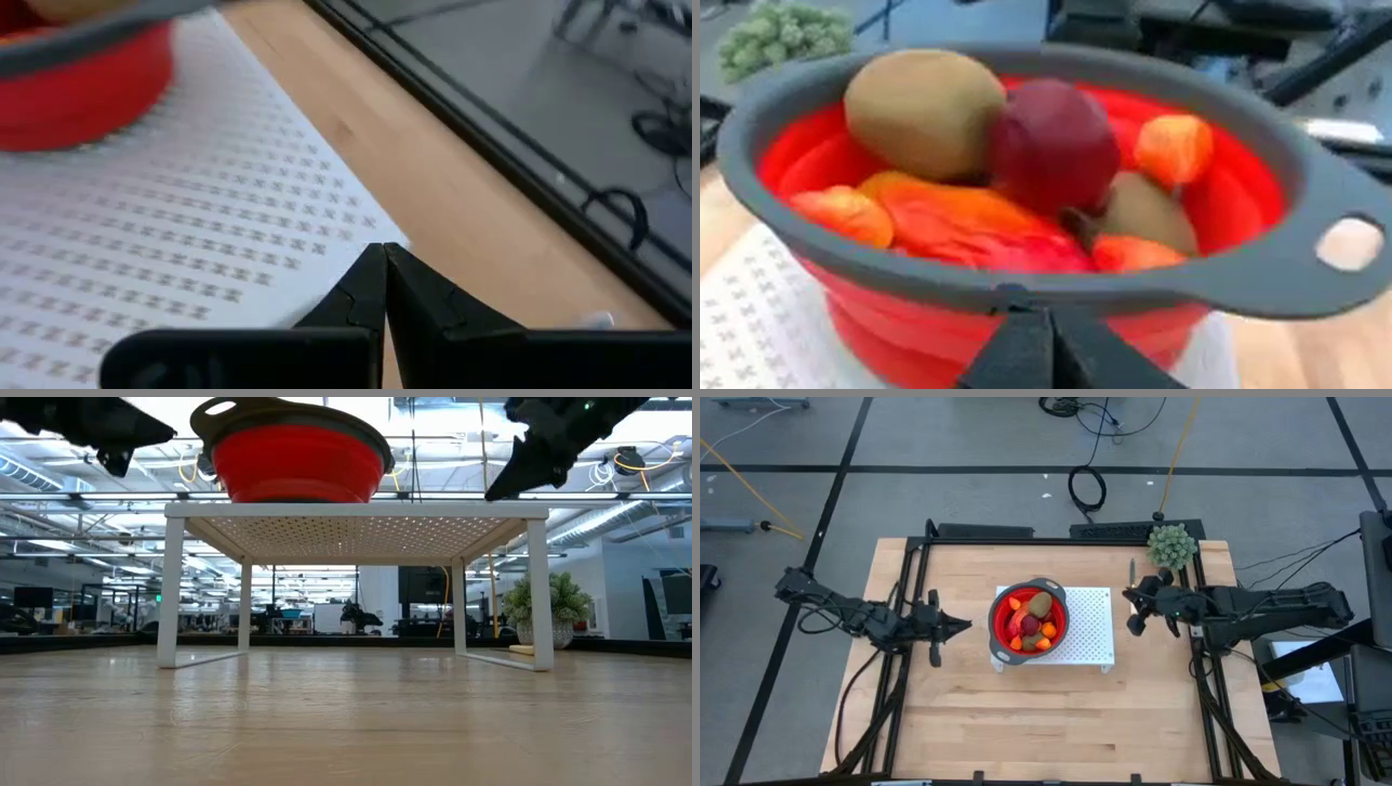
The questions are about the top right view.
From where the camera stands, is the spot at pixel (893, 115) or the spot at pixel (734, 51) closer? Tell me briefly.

Closer: the spot at pixel (893, 115)

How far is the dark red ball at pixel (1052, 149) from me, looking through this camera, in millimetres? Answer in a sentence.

I'd say 225 mm.

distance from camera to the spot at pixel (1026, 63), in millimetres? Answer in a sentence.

The camera is 326 mm from the spot at pixel (1026, 63).

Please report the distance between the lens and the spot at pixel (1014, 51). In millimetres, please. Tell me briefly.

325 mm.

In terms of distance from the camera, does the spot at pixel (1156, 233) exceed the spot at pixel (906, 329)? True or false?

true

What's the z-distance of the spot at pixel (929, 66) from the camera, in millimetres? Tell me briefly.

Roughly 256 mm from the viewpoint.

